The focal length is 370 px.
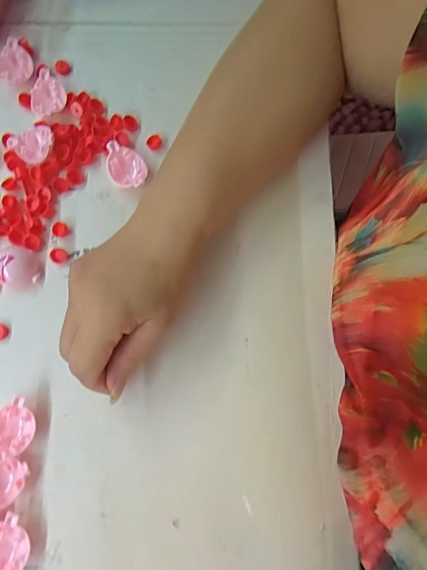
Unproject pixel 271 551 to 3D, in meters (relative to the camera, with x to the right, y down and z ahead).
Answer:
(0.037, 0.175, 0.242)

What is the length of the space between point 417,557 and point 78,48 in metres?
0.43

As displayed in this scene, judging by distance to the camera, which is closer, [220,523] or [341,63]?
[220,523]

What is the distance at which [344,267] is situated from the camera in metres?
0.27

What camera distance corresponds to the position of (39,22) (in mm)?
314

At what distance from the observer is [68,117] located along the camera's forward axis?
29.7 cm

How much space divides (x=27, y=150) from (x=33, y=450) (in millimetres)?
226

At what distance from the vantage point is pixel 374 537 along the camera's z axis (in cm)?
22.1

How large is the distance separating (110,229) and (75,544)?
22.2 cm

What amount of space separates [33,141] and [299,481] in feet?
1.07

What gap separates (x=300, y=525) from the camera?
0.809 feet

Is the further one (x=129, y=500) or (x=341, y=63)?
(x=341, y=63)

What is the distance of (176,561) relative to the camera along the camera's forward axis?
0.775 feet

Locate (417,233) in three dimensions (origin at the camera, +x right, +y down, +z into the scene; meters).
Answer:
(0.121, -0.031, 0.235)

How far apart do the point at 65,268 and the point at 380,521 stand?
262 mm

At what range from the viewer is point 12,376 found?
0.26 meters

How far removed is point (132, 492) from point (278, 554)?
0.10 meters

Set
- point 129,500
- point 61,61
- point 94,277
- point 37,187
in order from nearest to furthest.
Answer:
point 94,277 < point 129,500 < point 37,187 < point 61,61

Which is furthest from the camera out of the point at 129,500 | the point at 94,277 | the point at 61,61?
the point at 61,61

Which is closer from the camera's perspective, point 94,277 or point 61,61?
point 94,277

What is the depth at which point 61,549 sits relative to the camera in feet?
0.76

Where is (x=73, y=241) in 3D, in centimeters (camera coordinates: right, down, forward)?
(-11.1, -3.4, 27.8)

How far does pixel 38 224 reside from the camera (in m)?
0.27
